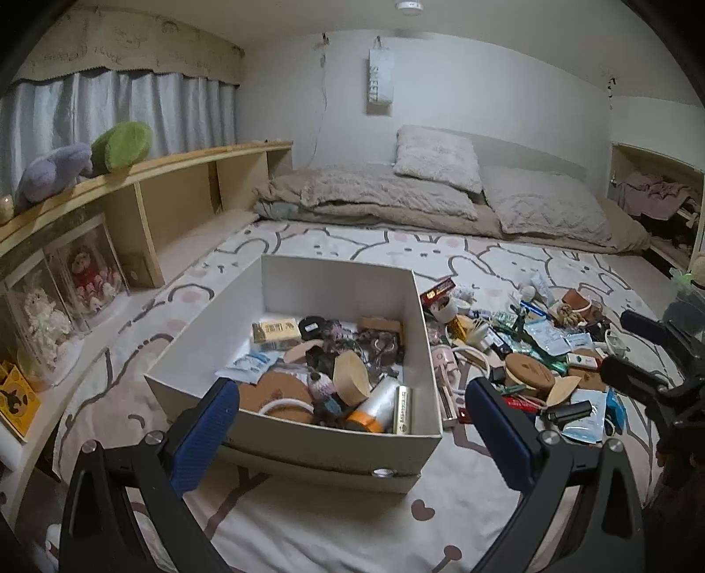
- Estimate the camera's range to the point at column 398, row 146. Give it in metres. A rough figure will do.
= 1.06
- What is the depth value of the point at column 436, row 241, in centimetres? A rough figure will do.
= 83
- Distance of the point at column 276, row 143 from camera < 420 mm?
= No.
